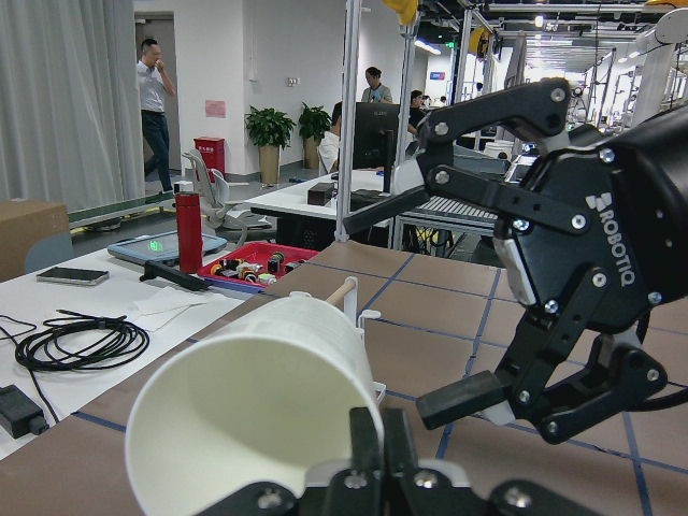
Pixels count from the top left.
[request] What distance separates the spot at pixel column 582, row 406 from the camera?
[reply] about 8 inches
[request] I'm checking: the spot at pixel column 219, row 363 further than 4 inches from the camera?
[reply] yes
[request] So how far away from us is the spot at pixel column 339, row 477 in this picture?
[reply] about 5 inches
